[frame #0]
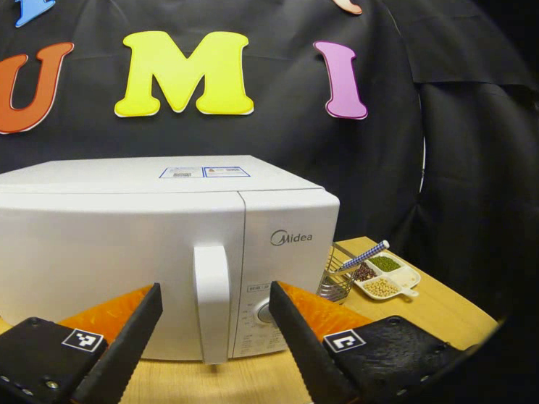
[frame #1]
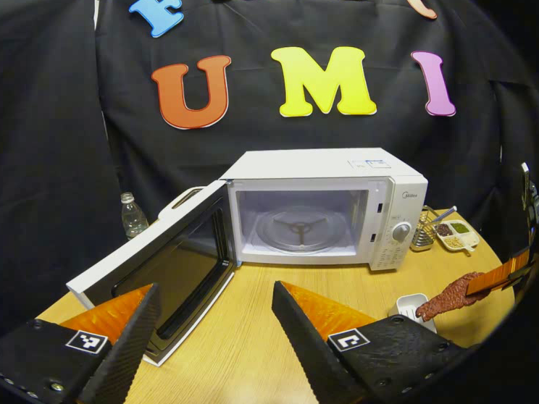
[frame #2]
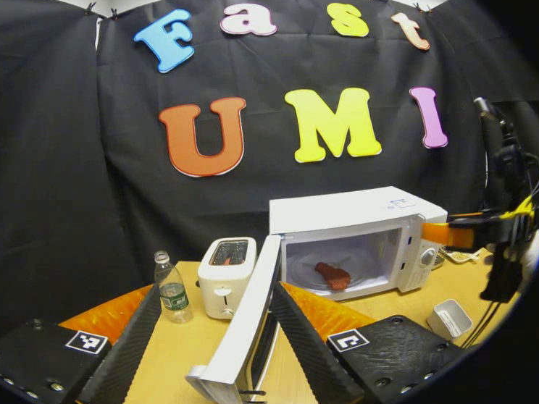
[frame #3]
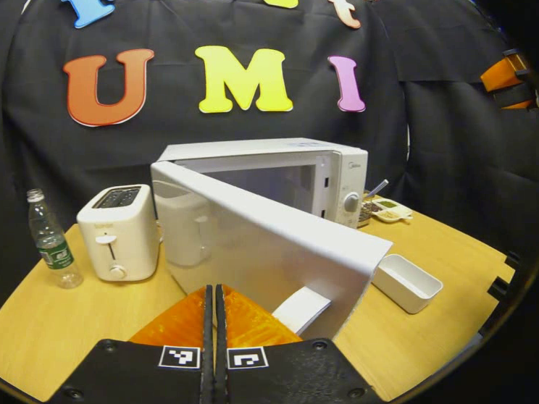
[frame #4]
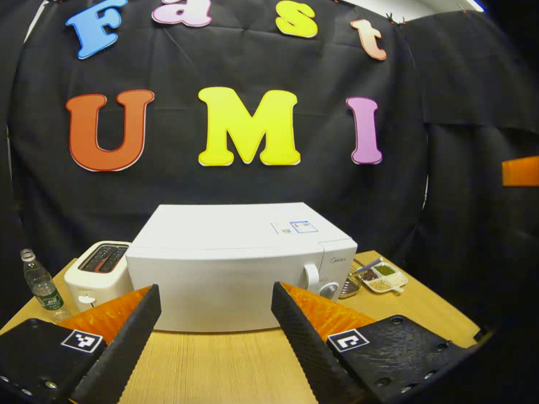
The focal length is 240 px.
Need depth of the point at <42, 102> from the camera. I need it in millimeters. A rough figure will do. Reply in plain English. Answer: The point at <42, 102> sits about 400 millimeters away.
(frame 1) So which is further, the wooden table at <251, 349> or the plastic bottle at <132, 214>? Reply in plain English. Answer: The plastic bottle, by depth.
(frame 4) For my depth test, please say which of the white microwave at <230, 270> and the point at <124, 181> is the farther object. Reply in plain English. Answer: The point at <124, 181> is deeper.
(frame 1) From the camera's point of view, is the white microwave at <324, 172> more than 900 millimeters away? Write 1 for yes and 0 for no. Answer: 0
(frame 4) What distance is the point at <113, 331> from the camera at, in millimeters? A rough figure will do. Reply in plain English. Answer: Roughly 73 millimeters.
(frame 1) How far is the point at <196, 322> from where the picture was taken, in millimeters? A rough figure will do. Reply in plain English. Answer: The camera is 364 millimeters from the point at <196, 322>.
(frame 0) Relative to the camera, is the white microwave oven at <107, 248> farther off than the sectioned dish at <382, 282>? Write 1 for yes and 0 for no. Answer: 0
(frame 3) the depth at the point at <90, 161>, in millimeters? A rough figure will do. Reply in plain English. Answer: Estimated at 538 millimeters.
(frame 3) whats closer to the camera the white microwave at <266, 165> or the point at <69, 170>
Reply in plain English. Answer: The nearer one is the white microwave at <266, 165>.
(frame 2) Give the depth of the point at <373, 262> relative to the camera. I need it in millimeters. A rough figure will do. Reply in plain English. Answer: It's 587 millimeters away.
